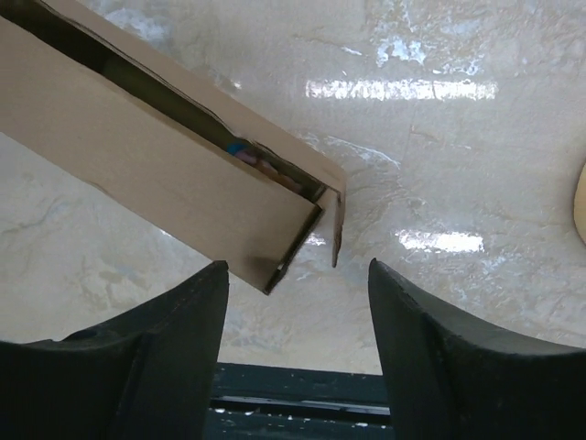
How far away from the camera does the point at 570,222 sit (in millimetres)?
230

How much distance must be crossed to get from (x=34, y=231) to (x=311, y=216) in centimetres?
24.8

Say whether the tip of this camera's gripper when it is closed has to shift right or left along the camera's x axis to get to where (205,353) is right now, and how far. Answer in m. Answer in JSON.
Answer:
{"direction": "left", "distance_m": 0.029}

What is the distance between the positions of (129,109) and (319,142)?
0.122 meters

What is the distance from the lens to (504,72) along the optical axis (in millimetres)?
216

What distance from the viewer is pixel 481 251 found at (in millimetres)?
241

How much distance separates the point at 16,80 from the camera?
0.155 meters

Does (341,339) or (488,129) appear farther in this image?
(341,339)

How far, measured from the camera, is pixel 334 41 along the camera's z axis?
0.224m

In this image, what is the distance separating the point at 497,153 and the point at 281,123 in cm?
14.0

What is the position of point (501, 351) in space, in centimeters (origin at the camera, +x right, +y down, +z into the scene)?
(3.0, 1.9, 5.3)

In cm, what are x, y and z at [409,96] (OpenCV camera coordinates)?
(6.9, -8.1, 22.5)

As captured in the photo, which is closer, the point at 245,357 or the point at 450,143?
the point at 450,143

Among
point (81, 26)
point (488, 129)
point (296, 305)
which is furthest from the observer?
point (296, 305)

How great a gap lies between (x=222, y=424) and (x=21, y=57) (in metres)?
0.279

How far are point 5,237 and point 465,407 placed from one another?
34.5cm

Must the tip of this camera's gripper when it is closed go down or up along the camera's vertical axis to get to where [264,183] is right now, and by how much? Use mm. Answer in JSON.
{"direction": "up", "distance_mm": 36}

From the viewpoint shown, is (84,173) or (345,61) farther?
(345,61)

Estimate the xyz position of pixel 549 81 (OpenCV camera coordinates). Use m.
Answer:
(0.150, -0.087, 0.214)

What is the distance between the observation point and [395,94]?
0.743 feet

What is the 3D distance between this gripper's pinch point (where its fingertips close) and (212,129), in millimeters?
74

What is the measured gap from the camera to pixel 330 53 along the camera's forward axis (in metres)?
0.226

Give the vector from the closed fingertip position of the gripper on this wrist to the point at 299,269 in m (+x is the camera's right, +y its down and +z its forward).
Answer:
(0.001, 0.014, 0.110)

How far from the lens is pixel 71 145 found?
0.159m

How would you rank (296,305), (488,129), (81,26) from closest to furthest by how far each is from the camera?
(81,26) → (488,129) → (296,305)

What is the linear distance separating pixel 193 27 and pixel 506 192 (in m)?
0.230

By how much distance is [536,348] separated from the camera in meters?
0.060
